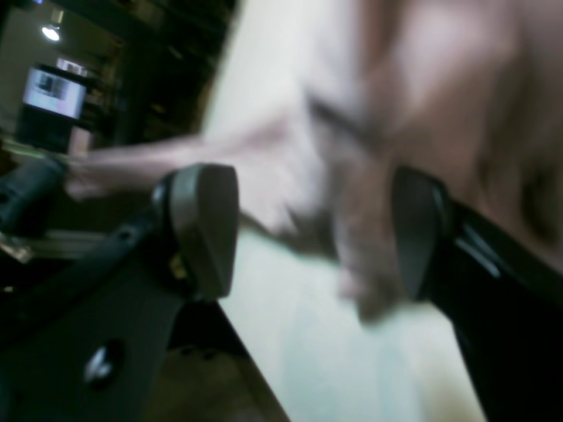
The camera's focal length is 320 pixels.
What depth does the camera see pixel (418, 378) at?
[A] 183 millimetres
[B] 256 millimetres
A
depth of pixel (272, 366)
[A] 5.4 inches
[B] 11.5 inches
B
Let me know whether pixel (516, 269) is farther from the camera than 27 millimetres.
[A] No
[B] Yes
B
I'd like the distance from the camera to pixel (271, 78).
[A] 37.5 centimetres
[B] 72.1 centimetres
A
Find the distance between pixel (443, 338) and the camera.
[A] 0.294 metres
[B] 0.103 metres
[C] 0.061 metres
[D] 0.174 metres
D
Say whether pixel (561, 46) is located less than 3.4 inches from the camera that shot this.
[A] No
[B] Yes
A
